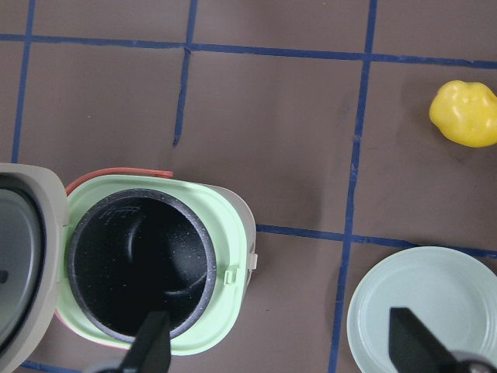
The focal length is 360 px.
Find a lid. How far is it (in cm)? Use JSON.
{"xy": [33, 202], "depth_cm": 30.4}
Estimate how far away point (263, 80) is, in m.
0.491
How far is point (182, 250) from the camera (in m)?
0.441
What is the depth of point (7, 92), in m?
0.536
